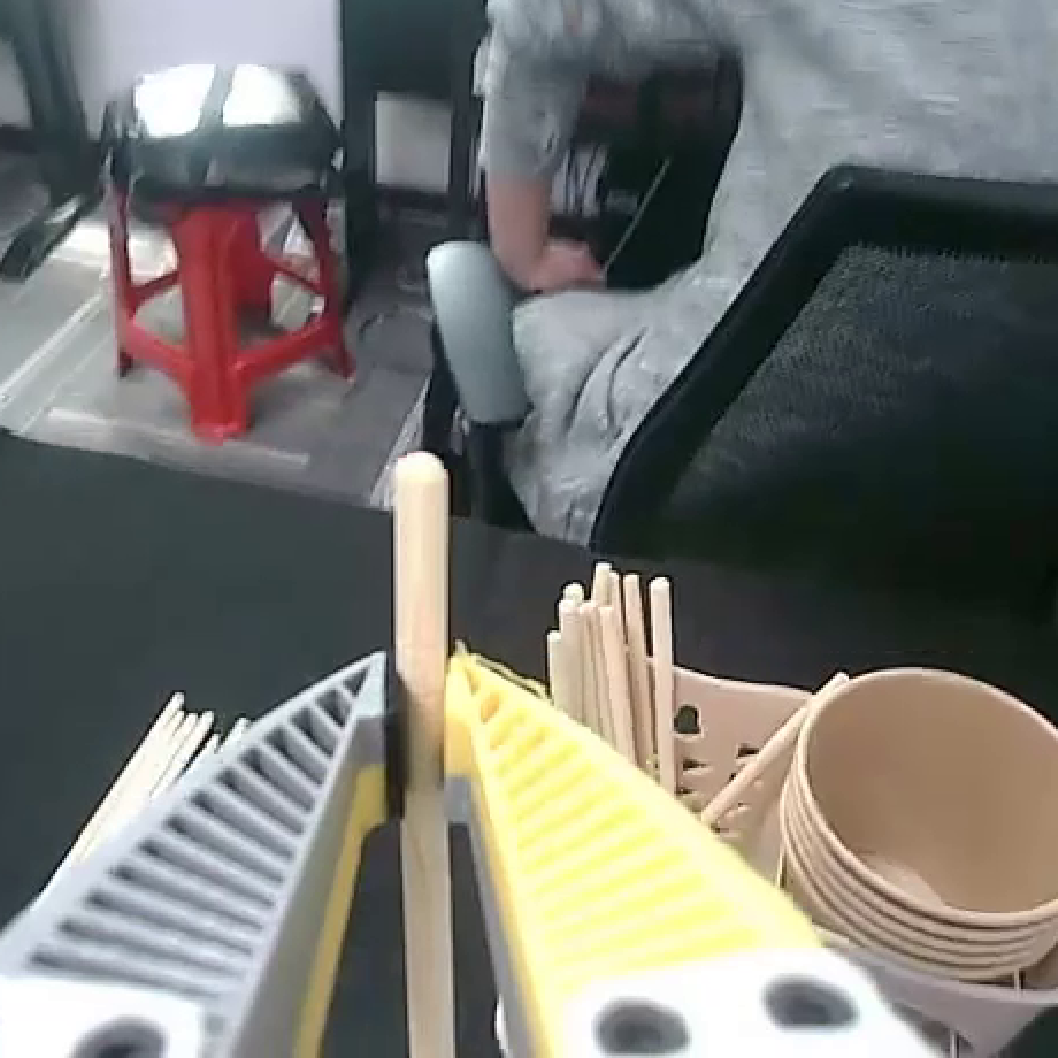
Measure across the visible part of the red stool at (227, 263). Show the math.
Physical size ≈ 57.8 cm
Edge pixels: (212, 67), (240, 432)
Size in pixels = √((240 - 212)² + (432 - 67)²) = 366 px
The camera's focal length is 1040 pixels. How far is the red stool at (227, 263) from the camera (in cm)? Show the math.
Depth = focal length × physical size / size in pixels = 1040 × 57.8 / 366 = 164.2 cm
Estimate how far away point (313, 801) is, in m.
0.102
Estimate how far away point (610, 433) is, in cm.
79.8
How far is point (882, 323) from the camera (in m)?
0.549
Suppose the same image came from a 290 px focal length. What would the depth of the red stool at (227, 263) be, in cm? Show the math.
Depth = focal length × physical size / size in pixels = 290 × 57.8 / 366 = 45.8 cm
